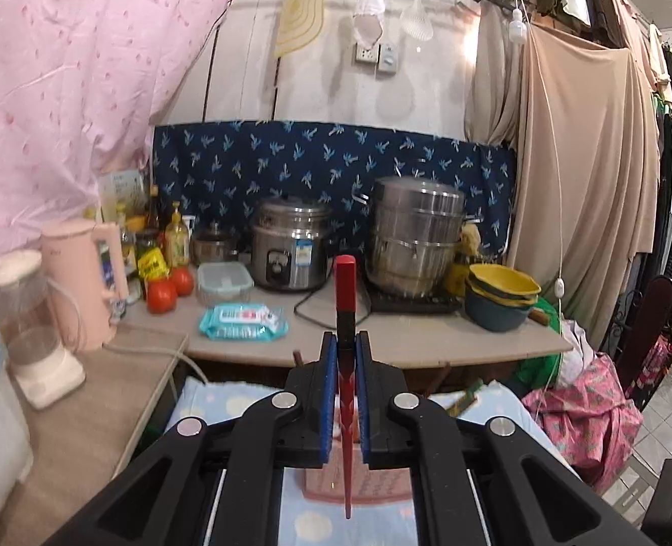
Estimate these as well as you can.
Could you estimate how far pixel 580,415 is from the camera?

71.2 cm

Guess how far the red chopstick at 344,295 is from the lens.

10.8 cm

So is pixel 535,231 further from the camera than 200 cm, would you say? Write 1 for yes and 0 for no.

0

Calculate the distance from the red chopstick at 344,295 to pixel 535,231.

124.7 cm

